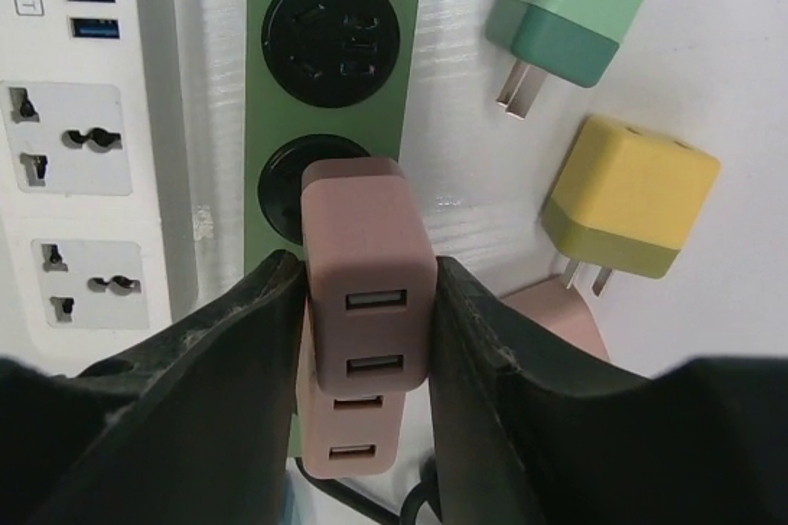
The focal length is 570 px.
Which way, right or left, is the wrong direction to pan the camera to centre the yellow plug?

left

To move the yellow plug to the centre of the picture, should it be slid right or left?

left

